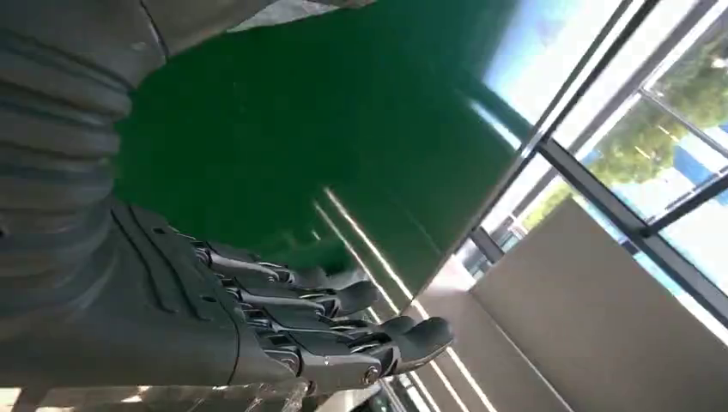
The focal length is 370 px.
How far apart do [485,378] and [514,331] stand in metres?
0.56

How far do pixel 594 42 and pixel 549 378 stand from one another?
3.94m

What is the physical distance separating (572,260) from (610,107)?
1242 millimetres

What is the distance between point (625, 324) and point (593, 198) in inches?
40.95

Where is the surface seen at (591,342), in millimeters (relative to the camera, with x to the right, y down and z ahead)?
(1955, 1156, 3183)

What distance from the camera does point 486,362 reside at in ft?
12.49

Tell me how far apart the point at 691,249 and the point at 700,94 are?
1.04m

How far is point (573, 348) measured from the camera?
3349mm

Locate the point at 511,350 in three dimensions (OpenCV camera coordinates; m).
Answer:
(1.530, 1.496, 3.885)

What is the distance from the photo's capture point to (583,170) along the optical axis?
289.7 centimetres

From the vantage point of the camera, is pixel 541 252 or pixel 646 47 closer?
pixel 646 47

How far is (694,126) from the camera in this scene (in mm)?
2326

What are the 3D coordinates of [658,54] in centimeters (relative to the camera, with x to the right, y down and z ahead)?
(187.4, -98.4, 235.1)

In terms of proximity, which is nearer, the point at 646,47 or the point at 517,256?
the point at 646,47

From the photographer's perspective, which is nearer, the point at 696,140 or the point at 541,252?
the point at 696,140

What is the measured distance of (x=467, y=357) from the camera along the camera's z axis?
3.83 metres

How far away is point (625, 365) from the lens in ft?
9.84

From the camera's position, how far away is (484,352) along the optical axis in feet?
12.68

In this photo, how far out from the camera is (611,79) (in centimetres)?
259.1

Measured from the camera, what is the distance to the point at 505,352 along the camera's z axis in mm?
3873

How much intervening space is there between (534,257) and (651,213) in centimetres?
97.5
